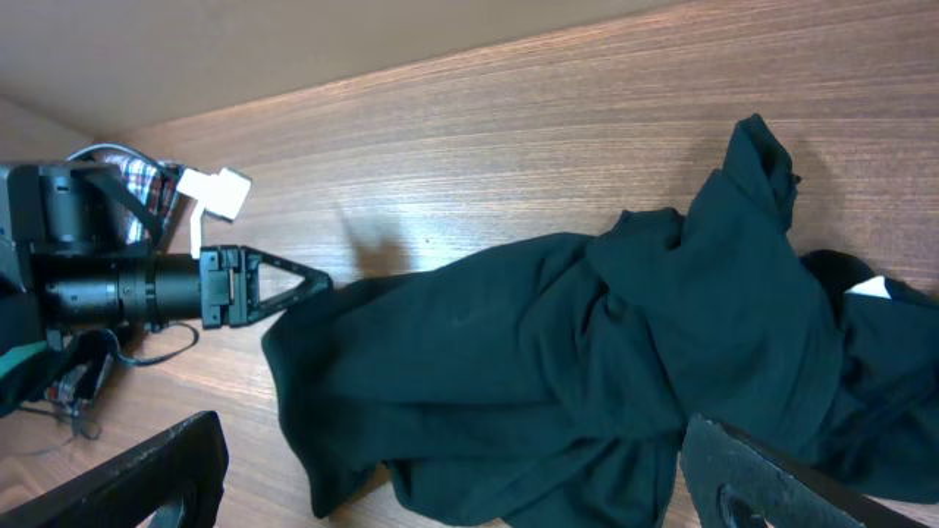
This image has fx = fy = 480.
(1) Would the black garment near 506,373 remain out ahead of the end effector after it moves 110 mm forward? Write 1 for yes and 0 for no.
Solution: 1
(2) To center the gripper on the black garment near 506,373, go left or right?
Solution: right
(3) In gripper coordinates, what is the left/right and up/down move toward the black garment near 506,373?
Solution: right by 29 mm and down by 141 mm
